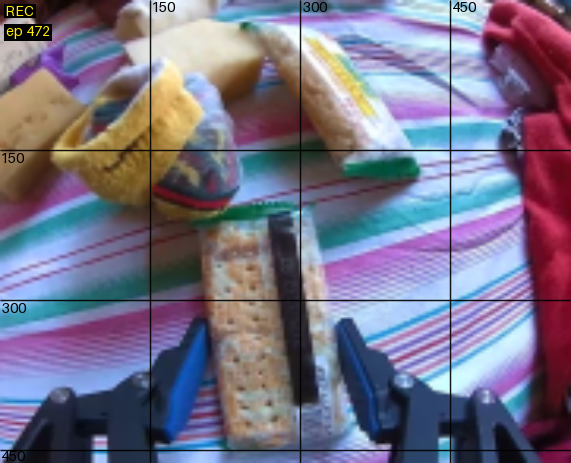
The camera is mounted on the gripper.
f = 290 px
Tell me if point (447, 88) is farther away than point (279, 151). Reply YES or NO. YES
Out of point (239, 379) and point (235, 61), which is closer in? Point (239, 379)
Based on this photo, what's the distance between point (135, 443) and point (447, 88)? 0.246 m
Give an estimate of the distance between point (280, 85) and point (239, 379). 0.153 m
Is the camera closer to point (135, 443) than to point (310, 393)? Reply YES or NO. YES
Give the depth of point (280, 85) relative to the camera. 0.154 m
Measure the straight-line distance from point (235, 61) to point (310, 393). 0.155 m
